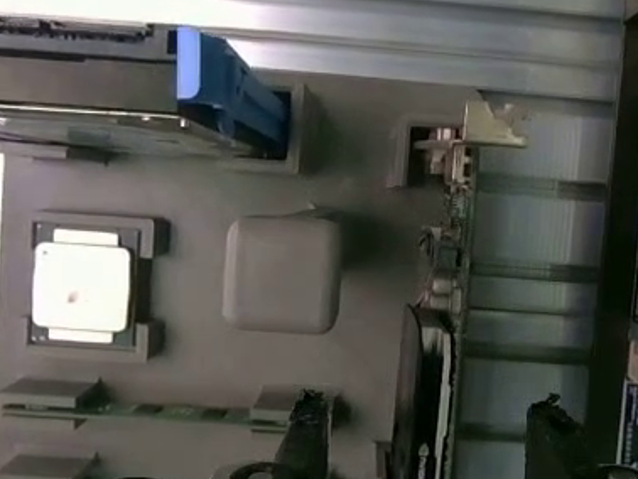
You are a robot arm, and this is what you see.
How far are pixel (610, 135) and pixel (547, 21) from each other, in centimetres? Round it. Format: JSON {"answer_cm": 6}
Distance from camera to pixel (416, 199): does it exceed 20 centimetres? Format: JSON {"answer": true}
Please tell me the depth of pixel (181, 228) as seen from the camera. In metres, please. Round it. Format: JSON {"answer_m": 0.32}
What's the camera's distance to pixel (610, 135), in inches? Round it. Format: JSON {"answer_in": 12}
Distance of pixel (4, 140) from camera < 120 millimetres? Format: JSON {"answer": false}
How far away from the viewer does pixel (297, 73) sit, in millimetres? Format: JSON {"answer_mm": 309}
